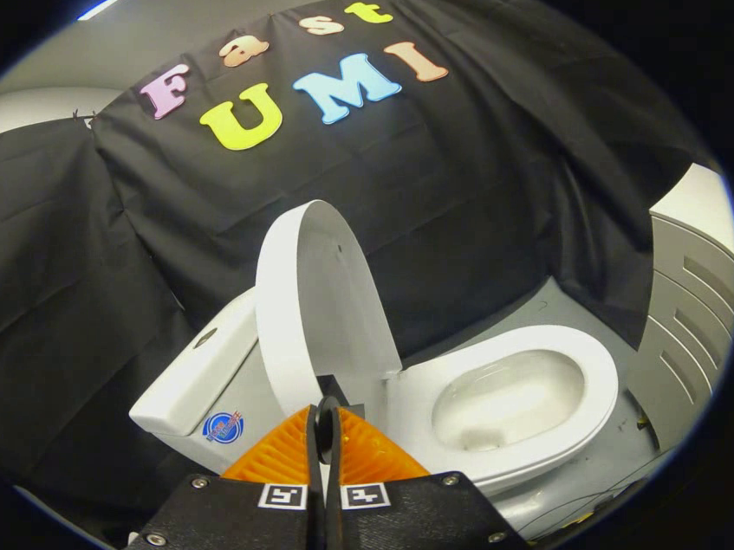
1. What distance separates pixel (294, 125) from the camera?
The photo places pixel (294, 125) at a depth of 97 centimeters.
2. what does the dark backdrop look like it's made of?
it looks like black fabric.
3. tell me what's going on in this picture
a gripper with orange fingers is in front of a white toilet with its lid up, with a black backdrop and colourful letters behind it.
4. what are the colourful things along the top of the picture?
they're big letters spelling out "fast umi".
5. What's the camera's distance to pixel (451, 282)?
The estimated depth of pixel (451, 282) from the camera is 117 centimeters.
6. Looking at this photo, what's the depth of pixel (454, 159)?
Pixel (454, 159) sits 106 centimeters from the camera.
